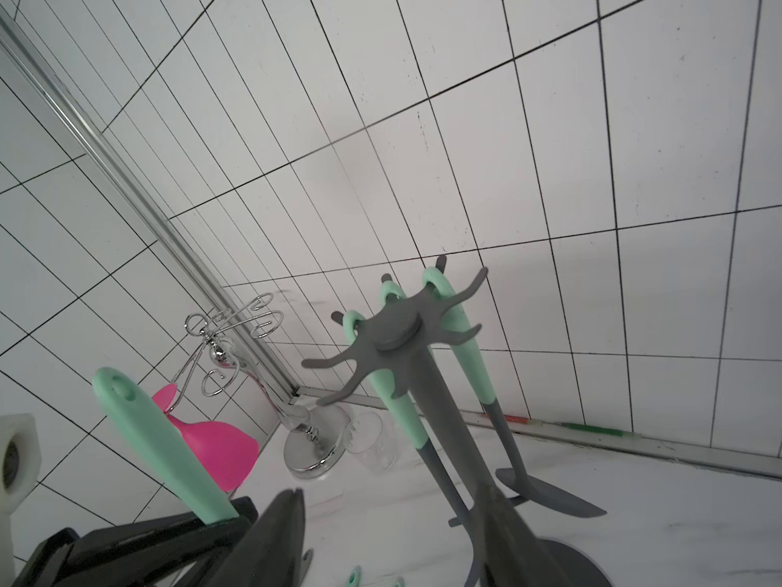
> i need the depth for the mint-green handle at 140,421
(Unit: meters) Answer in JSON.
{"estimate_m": 0.161}
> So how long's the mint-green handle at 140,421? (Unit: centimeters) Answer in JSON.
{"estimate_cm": 9.5}
